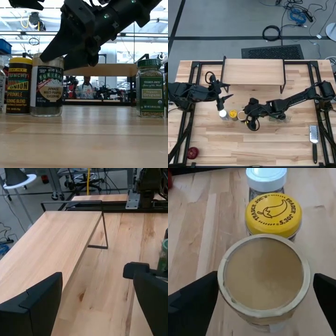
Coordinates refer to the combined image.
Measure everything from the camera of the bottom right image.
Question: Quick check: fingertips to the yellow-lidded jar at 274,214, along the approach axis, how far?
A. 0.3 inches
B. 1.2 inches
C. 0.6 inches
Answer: B

